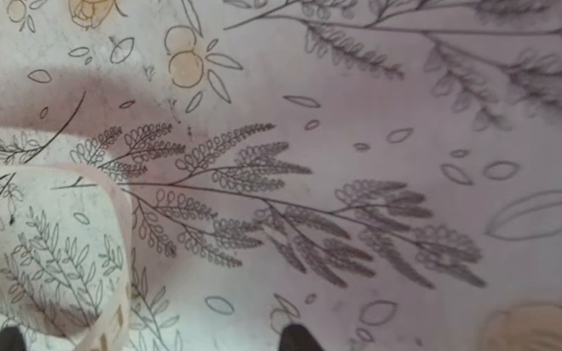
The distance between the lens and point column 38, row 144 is 5.7 in.
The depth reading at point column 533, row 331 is 5.2 in.
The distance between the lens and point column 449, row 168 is 5.1 in.
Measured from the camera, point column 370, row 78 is 5.1 in away.
